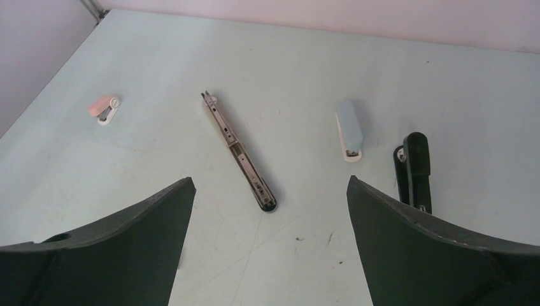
Depth of the spot at pixel [73, 130] from the viewer?
The range from the camera to the spot at pixel [73, 130] is 61.2 centimeters.

What's the camera's distance to the spot at pixel [483, 183]?
The distance between the lens and the spot at pixel [483, 183] is 41.0 centimeters.

What's the depth of the spot at pixel [435, 138] in this frame?
In this image, the depth of the spot at pixel [435, 138] is roughly 45.5 centimeters.

